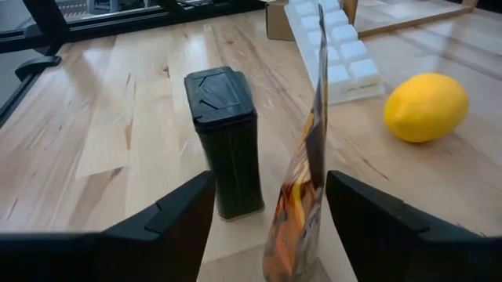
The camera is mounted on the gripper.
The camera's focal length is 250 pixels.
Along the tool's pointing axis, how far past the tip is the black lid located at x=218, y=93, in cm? 4.0 centimetres
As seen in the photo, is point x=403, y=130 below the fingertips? No
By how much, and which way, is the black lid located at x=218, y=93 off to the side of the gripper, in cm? Left: 2.8 centimetres
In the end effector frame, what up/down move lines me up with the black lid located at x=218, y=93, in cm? Up: 3.1 centimetres
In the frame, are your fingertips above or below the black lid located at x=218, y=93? Below
